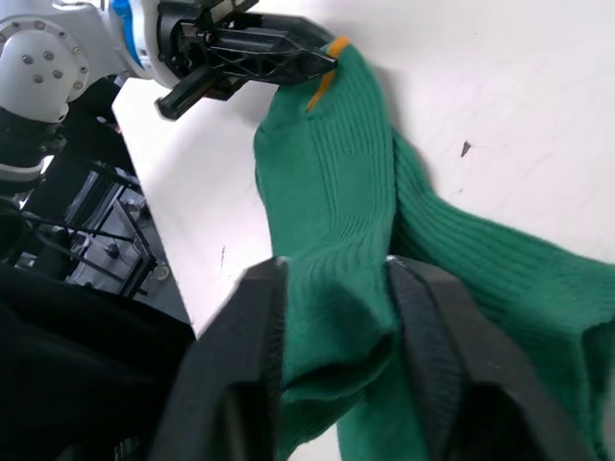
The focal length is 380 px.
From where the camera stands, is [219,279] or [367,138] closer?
[367,138]

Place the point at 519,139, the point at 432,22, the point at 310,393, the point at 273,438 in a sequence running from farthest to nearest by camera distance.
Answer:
the point at 432,22 > the point at 519,139 > the point at 310,393 > the point at 273,438

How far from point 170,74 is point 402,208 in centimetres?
16.6

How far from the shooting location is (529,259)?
4.18 inches

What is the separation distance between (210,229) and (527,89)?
19.6cm

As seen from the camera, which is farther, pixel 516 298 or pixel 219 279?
pixel 219 279

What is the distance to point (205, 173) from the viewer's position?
0.953ft

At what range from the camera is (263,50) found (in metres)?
0.187

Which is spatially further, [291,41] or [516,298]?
[291,41]

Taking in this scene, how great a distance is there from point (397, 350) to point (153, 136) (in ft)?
1.249

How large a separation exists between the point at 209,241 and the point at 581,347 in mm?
210

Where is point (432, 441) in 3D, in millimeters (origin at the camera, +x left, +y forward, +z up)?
(-23, 69, -39)

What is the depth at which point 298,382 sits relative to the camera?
0.098 m

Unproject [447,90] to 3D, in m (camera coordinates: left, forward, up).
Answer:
(-0.062, 0.167, 0.061)

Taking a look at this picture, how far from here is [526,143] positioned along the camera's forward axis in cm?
13.5

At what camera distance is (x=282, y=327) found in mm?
72

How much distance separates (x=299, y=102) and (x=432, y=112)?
0.224 feet

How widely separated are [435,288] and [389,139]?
9.7cm

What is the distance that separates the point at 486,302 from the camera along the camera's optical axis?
0.348 ft

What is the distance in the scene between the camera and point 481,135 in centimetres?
14.8

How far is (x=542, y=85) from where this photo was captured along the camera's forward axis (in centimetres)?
13.9

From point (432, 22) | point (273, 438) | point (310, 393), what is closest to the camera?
point (273, 438)

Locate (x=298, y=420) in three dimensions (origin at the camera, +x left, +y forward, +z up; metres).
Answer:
(0.002, 0.097, -0.049)
